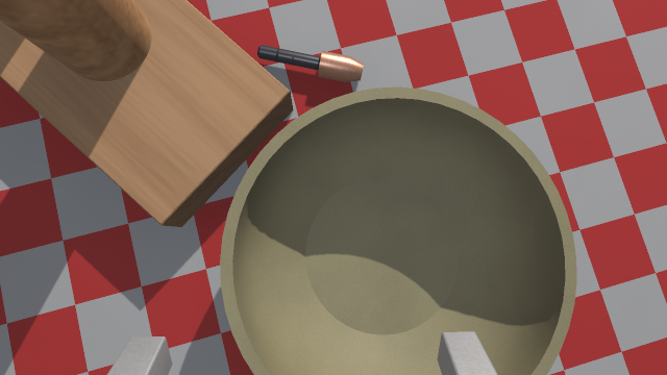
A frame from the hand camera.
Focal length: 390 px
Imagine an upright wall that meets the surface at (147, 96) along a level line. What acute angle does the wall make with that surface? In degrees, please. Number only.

90

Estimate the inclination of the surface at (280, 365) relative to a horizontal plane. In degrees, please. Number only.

78

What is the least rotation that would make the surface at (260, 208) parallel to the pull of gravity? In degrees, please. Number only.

23

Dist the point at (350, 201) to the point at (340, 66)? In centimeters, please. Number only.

6.3

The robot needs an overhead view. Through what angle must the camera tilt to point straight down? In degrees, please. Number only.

8

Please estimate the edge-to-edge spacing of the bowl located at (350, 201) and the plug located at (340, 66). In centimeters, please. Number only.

2.8

